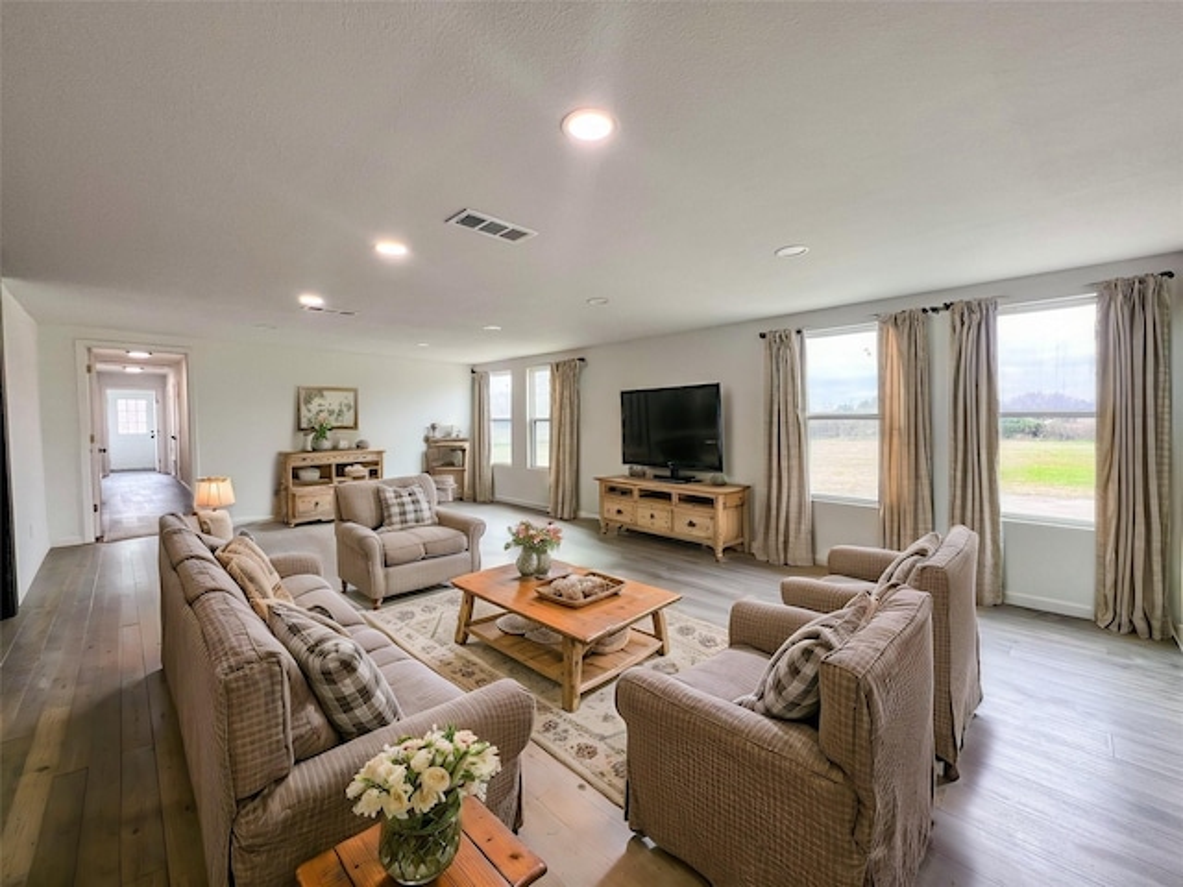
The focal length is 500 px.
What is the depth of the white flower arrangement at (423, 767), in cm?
98.6
